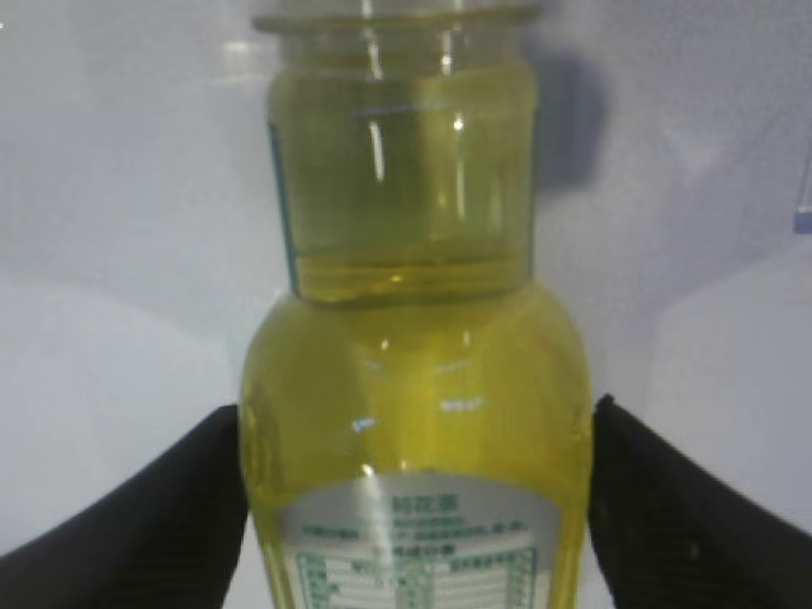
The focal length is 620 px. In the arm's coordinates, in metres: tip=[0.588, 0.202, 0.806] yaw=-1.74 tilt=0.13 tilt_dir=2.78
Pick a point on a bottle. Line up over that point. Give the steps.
Bottle: at (390, 494)
Spot straight below the gripper: (418, 447)
Gap right in the picture ≈ -0.004 m
Gap up in the picture ≈ 0.017 m (measured parallel to the ground, though from here the point appears below the landing spot)
Picture right, in the arm's axes = (cos(yaw), sin(yaw)) = (cos(-1.74), sin(-1.74)) = (-0.168, -0.986)
Picture up, in the arm's axes = (-sin(yaw), cos(yaw)) = (0.986, -0.168)
Move = gap right * picture right + gap up * picture up = -0.004 * (-0.168, -0.986) + 0.017 * (0.986, -0.168) = (0.017, 0.001) m
New position = tip + move = (0.588, 0.202) + (0.017, 0.001) = (0.605, 0.203) m
Length of the move = sqrt(0.017^2 + 0.001^2) = 0.017 m
Lined up to begin with (within 0.02 m)? 0.017 < 0.02, so yes
